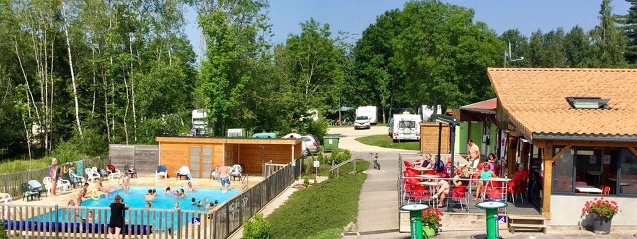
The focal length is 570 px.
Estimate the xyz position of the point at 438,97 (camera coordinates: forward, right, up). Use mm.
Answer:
(48223, 10159, 1831)

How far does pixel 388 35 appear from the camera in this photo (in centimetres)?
6646

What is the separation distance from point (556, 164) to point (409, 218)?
12.0 feet

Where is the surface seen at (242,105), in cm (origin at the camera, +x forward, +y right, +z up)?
(3878, -518, 96)

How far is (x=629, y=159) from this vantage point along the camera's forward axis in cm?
1320

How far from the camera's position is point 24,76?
36025 millimetres

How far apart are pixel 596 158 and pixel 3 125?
111 ft

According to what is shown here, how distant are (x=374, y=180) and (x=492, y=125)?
559 cm

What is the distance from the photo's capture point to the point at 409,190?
569 inches

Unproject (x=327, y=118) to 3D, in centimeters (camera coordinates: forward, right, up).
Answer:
(7116, 112, 19)

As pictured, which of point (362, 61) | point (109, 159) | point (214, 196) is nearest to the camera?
point (214, 196)

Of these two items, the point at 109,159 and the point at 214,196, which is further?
the point at 109,159

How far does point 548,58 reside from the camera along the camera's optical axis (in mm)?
74738

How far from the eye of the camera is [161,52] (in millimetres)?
37862

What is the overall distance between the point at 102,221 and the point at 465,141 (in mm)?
19316

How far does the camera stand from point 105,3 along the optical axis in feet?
117

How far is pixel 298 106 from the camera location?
39.9 meters

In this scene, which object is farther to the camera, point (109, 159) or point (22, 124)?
point (22, 124)

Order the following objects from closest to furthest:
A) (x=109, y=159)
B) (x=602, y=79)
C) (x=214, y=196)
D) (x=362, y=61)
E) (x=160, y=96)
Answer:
(x=602, y=79)
(x=214, y=196)
(x=109, y=159)
(x=160, y=96)
(x=362, y=61)

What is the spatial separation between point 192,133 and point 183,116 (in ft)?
18.5

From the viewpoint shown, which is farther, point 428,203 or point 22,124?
point 22,124

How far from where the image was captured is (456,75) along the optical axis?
48.0m

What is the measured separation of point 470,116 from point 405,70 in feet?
85.3
